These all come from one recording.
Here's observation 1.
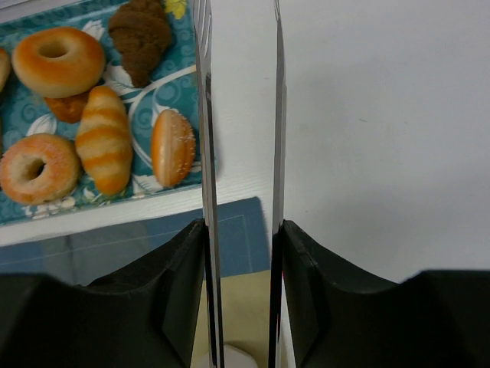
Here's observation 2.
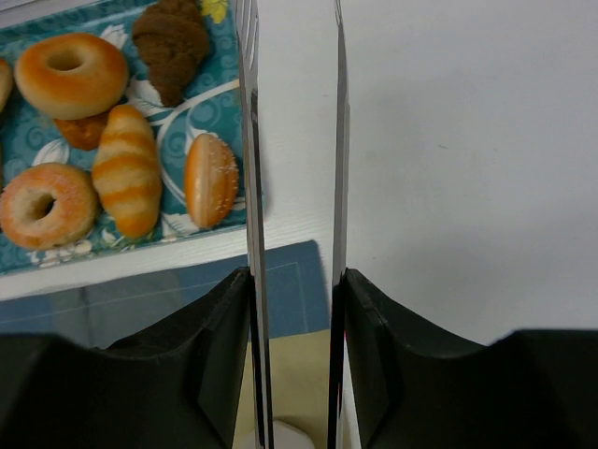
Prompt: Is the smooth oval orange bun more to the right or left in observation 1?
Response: Left

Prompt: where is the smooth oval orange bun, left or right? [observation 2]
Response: Left

